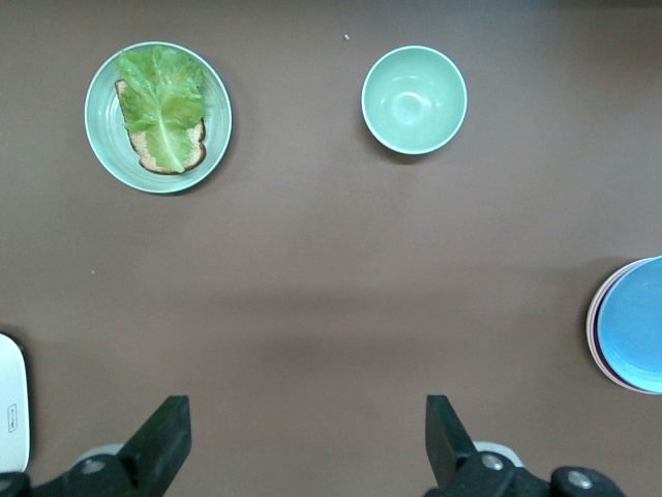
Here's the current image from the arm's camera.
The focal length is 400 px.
Depth to the blue plate at (633, 324), please. Measure in centimetres. Answer in JSON.
Answer: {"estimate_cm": 57.0}
Could you estimate how far point (529, 62) is from the camera (centimetres)? Answer in JSON.
Answer: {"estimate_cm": 55.0}
Straight-line distance, the blue plate at (633, 324) to point (456, 286) (centimetres)? Answer in JSON.
Answer: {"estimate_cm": 25.8}
For this image, determine the depth of point (239, 241). Measure in centimetres. Answer in JSON.
Answer: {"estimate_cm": 57.5}
Taking 50 centimeters as the threshold, is point (332, 478) beyond it from the camera? Answer in JSON.
Answer: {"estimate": true}
